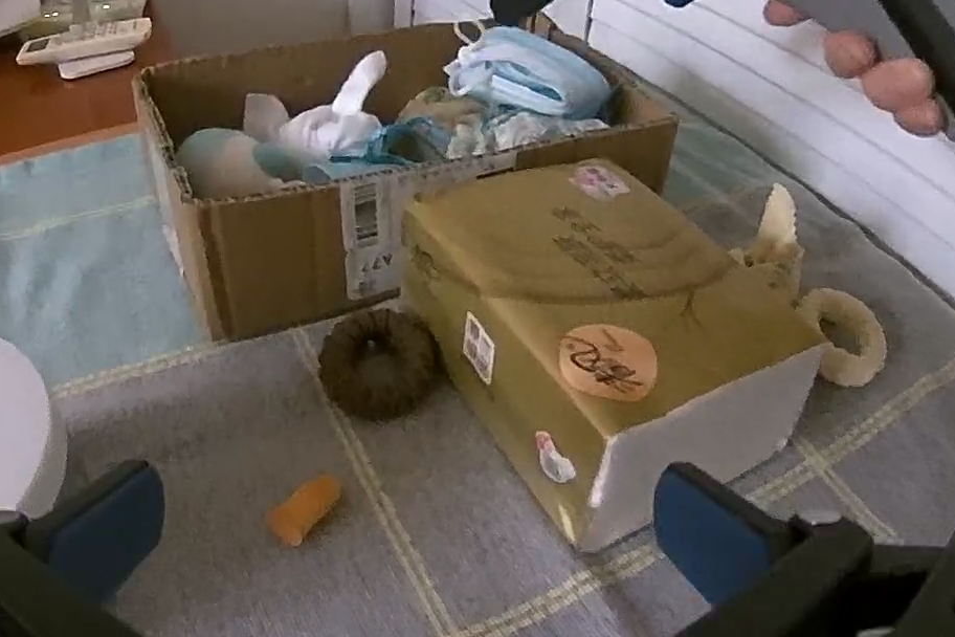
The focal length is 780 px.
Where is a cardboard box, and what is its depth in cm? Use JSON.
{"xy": [606, 339], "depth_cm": 22.8}
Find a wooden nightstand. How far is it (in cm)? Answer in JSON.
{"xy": [7, 112], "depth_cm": 61.9}
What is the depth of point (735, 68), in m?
0.47
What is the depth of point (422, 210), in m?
0.28
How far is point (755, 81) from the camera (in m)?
0.46
